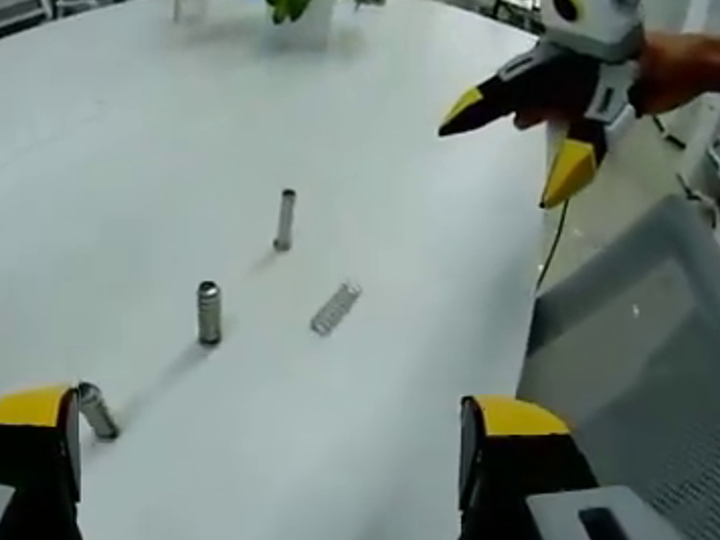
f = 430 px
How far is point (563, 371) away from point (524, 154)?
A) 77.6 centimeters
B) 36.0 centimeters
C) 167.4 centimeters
B)
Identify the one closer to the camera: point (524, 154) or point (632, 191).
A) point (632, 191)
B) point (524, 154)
B)
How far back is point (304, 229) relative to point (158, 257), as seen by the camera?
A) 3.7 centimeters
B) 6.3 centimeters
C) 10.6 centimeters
B)
